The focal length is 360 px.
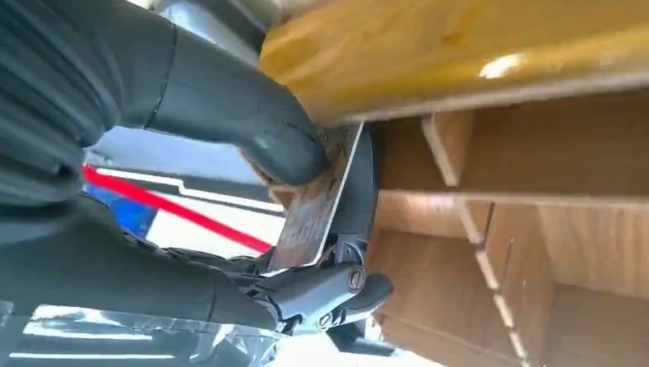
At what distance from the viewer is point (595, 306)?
20.0 cm

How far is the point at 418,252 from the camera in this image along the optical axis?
0.26 meters

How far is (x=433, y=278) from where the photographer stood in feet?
0.80

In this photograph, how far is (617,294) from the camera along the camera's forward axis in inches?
7.72

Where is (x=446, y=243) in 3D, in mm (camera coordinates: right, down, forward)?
(85, 43, 247)

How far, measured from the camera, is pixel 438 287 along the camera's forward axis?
239 millimetres

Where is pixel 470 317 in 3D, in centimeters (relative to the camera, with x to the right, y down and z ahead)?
(9.2, 8.4, 21.9)

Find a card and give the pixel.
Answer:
(314, 208)

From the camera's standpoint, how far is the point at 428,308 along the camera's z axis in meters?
0.24

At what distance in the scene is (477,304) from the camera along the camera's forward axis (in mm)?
221

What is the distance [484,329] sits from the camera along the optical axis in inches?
8.34
